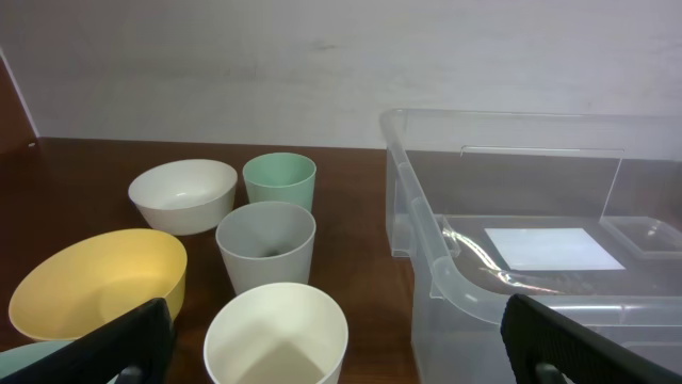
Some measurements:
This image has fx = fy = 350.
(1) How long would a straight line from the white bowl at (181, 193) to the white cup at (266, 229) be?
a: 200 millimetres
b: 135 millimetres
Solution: a
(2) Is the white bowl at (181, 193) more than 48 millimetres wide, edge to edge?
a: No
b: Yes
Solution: b
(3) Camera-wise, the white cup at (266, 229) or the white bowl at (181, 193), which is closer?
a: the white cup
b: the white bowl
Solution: a
